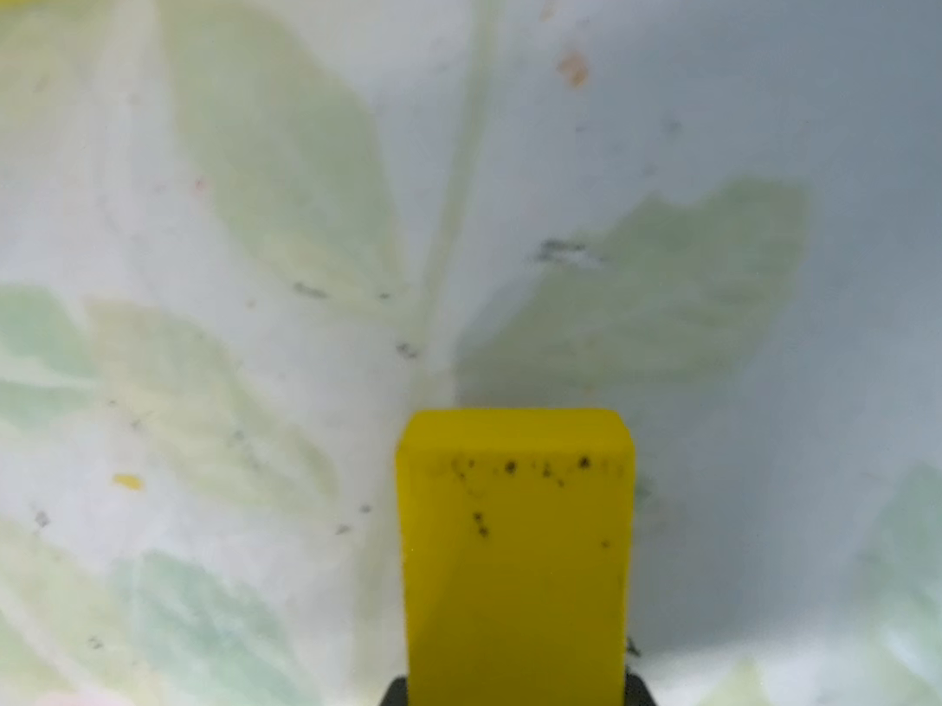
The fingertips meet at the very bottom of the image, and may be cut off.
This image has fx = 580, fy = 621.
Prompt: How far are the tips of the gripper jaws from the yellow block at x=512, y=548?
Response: Something like 34 millimeters.

